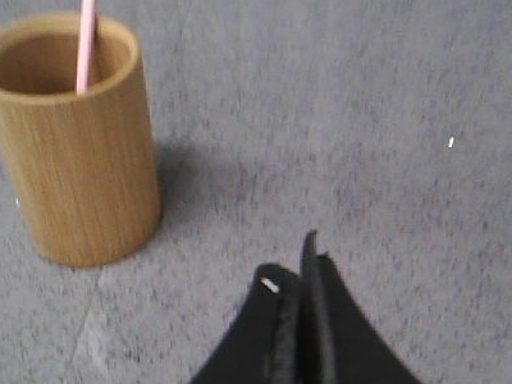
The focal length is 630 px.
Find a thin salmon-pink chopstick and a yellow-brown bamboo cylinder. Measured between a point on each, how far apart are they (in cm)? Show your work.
Thin salmon-pink chopstick: at (86, 1), depth ~ 34.0 cm
Yellow-brown bamboo cylinder: at (77, 151), depth ~ 31.4 cm
Offset across the image ~ 8.0 cm
Depth offset = 34.0 - 31.4 = 2.6 cm
Straight-line distance = sqrt(offset across the image**2 + depth offset**2) = sqrt(8.0**2 + 2.6**2) = 8.4 cm
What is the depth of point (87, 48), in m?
0.344
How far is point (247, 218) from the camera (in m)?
0.413
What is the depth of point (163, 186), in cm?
43.2
